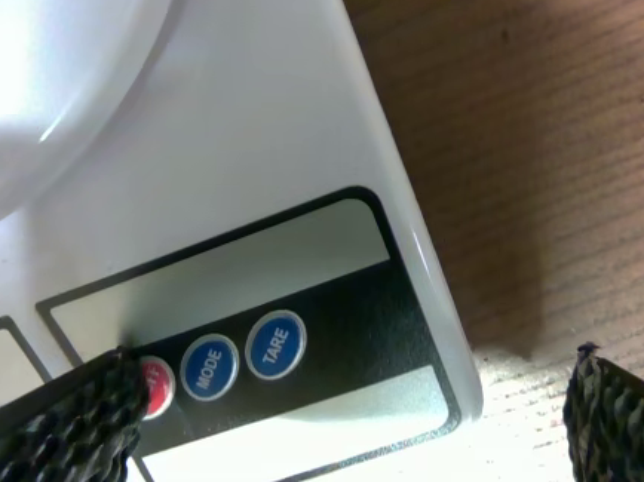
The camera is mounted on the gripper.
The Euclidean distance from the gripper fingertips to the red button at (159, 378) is 0.039 metres.
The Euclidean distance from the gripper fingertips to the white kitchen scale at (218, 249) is 0.038 metres.
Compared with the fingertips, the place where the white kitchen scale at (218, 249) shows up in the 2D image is higher.
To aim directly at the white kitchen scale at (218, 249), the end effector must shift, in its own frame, up.
